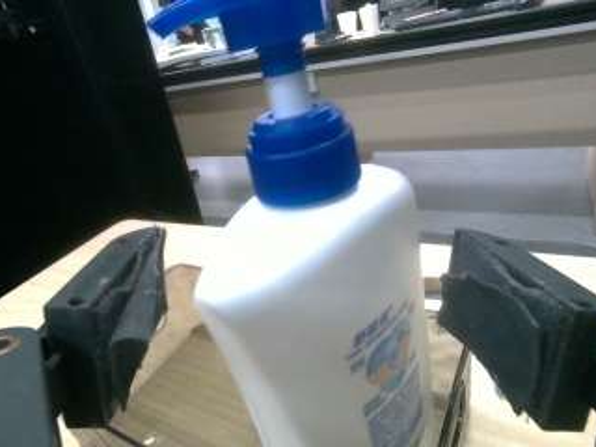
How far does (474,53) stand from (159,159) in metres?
1.142

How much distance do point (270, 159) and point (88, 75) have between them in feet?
4.852

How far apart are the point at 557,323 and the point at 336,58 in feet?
4.412

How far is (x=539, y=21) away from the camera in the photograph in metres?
1.107

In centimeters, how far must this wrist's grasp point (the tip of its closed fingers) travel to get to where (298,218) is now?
1.5

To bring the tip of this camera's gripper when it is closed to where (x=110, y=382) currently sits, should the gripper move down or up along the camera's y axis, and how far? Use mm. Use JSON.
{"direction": "down", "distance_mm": 24}

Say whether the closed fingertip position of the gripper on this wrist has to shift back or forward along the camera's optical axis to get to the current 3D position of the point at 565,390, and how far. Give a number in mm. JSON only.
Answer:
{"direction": "back", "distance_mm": 35}

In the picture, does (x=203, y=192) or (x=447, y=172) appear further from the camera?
(x=203, y=192)

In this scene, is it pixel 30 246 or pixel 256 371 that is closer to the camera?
pixel 256 371

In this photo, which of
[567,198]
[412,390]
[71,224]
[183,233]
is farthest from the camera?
[567,198]

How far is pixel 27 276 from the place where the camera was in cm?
130.9

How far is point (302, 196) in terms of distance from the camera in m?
0.125

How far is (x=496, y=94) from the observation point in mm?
1369

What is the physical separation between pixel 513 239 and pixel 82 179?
1.610 meters

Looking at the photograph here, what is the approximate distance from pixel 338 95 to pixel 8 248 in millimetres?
1295

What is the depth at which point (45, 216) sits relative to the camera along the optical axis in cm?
134.2

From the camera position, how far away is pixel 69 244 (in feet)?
4.687

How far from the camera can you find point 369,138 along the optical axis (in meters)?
1.649

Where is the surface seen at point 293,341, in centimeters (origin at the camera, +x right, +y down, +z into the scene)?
(-0.2, 3.7, 12.6)

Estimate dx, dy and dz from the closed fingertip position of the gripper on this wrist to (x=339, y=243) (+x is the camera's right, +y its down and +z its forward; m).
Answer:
(0.012, -0.001, 0.011)

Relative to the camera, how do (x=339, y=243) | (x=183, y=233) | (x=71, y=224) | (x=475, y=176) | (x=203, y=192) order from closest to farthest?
(x=339, y=243)
(x=183, y=233)
(x=71, y=224)
(x=475, y=176)
(x=203, y=192)

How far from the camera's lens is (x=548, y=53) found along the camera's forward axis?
1.254 m

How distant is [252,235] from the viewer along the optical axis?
127 mm

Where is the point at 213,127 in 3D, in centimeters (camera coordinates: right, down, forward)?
(-42.1, -47.3, 197.2)

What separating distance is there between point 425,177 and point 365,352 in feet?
6.972

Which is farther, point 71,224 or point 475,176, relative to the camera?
point 475,176

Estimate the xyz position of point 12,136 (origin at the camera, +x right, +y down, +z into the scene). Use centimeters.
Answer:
(-91.5, -27.8, 122.3)
